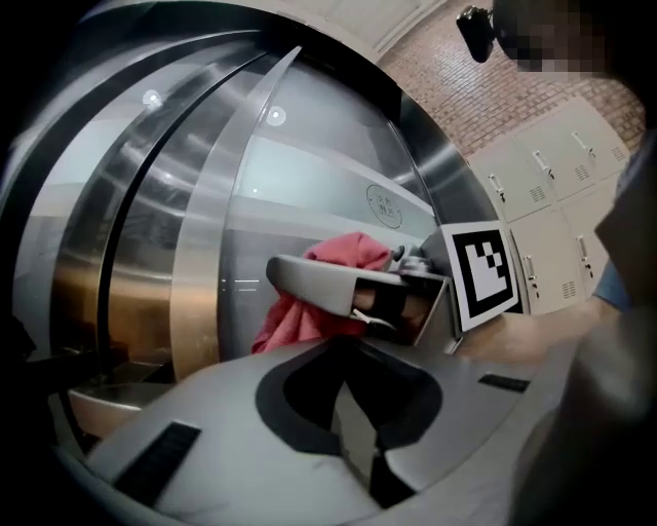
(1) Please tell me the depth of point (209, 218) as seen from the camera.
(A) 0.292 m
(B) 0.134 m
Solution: B
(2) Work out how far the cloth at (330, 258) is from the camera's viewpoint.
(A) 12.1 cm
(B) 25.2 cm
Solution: A
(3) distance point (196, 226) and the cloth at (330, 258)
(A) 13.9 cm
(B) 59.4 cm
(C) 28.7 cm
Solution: A
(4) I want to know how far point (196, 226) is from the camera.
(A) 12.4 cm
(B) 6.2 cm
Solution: A
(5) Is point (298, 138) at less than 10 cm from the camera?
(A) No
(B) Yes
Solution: A
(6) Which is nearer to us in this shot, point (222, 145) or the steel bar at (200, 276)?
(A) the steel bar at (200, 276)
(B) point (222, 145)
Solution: A
